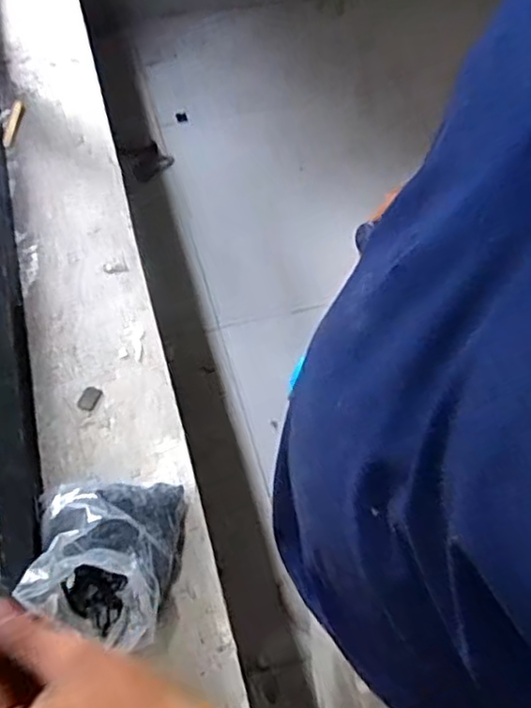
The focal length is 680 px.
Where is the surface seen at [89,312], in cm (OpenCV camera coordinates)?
(-26.1, -6.2, 99.7)

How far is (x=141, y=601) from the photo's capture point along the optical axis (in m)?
0.727

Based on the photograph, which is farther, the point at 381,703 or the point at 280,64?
the point at 280,64

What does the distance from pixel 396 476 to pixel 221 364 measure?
4.525 feet

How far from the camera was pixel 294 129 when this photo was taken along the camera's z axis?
2237mm

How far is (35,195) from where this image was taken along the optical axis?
1.098 meters

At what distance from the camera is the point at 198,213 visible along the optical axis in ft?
7.004

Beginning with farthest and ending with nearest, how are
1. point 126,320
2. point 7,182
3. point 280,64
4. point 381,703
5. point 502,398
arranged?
point 280,64, point 7,182, point 126,320, point 381,703, point 502,398

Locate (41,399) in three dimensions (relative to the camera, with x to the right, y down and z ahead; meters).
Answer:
(-0.300, 0.060, 0.902)

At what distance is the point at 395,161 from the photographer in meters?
2.289

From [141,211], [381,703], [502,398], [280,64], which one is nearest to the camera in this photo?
[502,398]

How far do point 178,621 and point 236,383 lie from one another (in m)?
0.930

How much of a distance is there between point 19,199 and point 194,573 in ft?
2.190

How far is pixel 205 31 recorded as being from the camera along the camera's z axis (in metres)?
2.223

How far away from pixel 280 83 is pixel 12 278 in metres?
1.551

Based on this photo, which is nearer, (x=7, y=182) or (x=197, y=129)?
(x=7, y=182)

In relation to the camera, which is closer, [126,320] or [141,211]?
[126,320]

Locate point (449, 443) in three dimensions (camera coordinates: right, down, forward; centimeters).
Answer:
(6.9, 3.4, 26.1)

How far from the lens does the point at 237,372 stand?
166.9 cm

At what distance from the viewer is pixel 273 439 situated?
1586 mm

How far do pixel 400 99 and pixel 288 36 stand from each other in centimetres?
43.3

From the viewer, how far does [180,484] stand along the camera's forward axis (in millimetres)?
847
